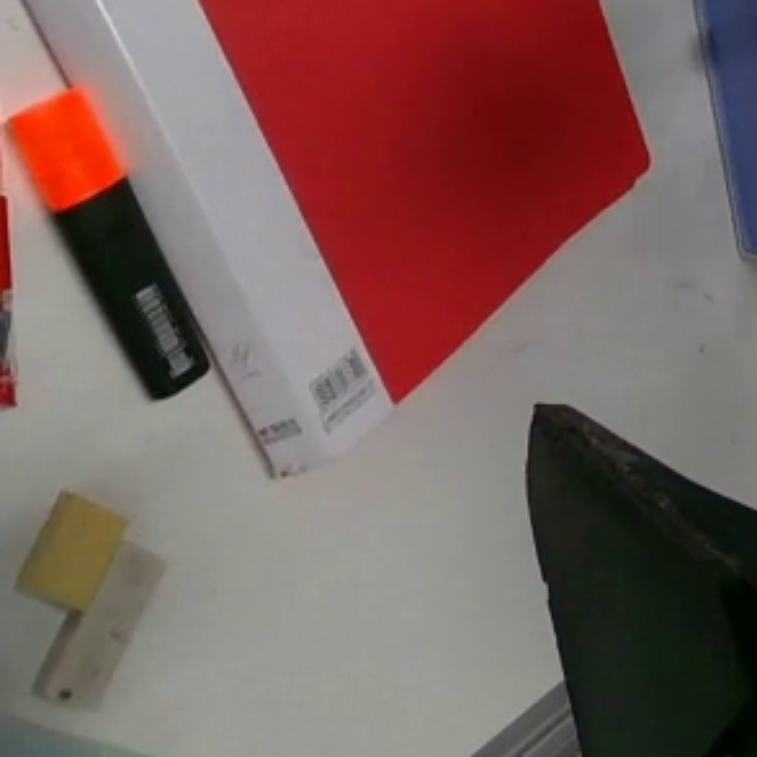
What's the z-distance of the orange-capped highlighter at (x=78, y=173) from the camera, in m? around 0.316 meters
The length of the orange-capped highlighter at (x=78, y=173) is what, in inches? around 4.0 inches
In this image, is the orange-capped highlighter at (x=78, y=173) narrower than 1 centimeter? no
